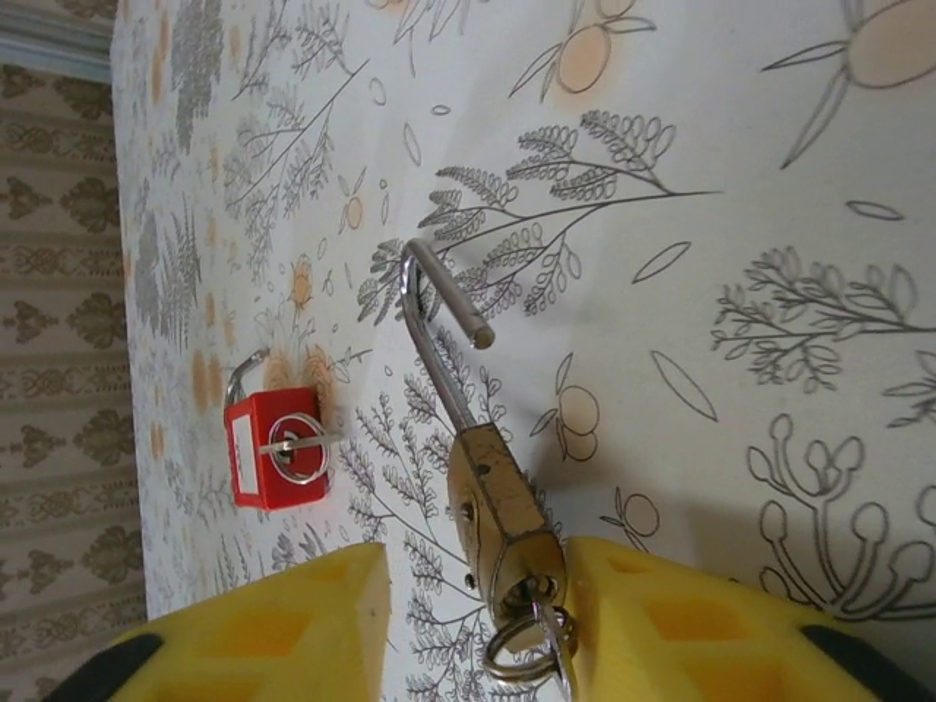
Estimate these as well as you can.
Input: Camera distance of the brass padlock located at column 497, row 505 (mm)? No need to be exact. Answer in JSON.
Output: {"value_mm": 87}
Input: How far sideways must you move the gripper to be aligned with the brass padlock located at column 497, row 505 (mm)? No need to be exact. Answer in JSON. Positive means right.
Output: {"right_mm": 3}
